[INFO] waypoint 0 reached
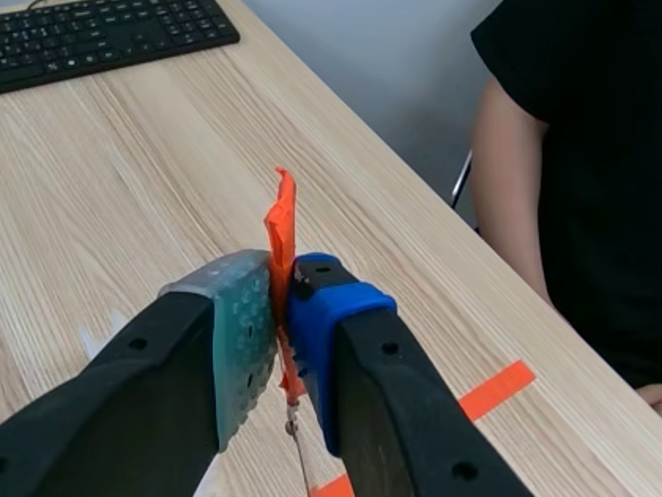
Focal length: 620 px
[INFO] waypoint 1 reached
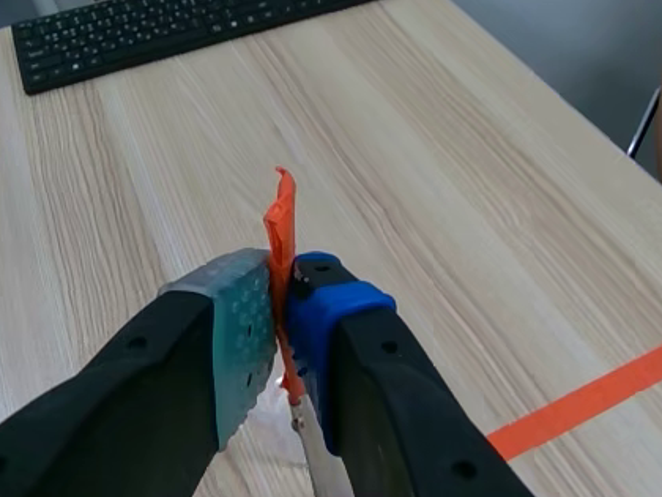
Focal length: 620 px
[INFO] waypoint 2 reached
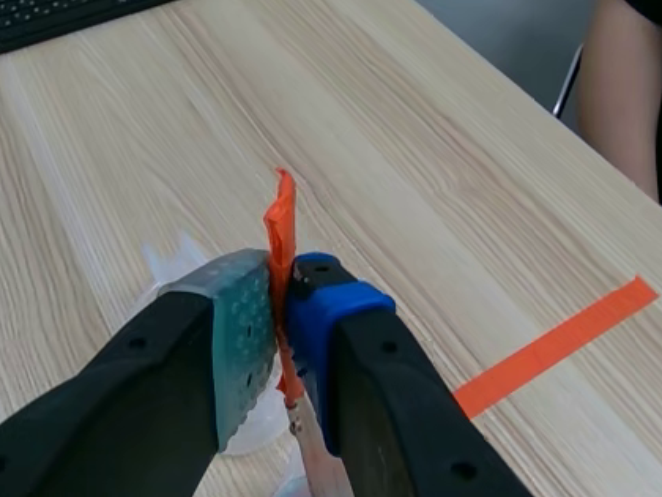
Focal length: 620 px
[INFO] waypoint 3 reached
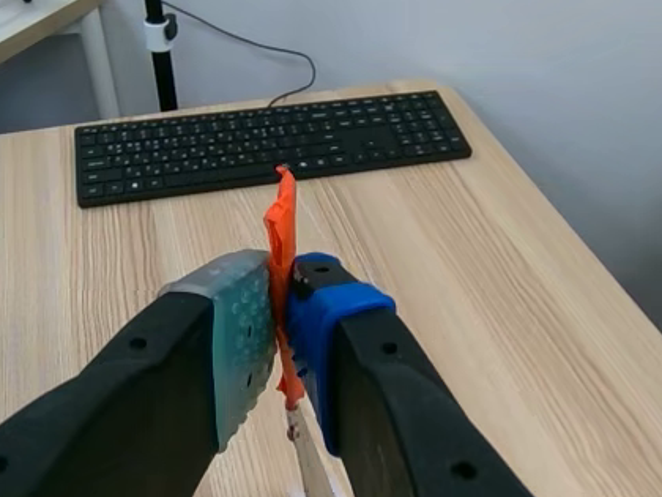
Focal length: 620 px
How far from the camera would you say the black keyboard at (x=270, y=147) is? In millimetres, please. 677 mm.
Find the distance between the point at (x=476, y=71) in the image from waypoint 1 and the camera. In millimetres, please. 630 mm.
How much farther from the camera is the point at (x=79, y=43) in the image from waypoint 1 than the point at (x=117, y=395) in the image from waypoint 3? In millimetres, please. 599 mm.
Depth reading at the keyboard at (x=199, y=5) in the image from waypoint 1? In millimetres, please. 708 mm.
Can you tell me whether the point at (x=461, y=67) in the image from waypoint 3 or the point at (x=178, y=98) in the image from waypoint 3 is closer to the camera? The point at (x=461, y=67) in the image from waypoint 3.
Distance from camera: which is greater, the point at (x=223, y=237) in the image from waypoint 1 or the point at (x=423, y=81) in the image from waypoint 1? The point at (x=423, y=81) in the image from waypoint 1.
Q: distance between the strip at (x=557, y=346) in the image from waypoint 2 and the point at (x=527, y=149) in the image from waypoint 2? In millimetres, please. 185 mm.
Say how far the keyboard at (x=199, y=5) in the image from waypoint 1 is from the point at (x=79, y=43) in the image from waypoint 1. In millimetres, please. 139 mm.
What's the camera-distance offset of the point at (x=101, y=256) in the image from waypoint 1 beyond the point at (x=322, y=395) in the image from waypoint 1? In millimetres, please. 402 mm.
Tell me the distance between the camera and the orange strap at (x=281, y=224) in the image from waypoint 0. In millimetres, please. 124 mm.
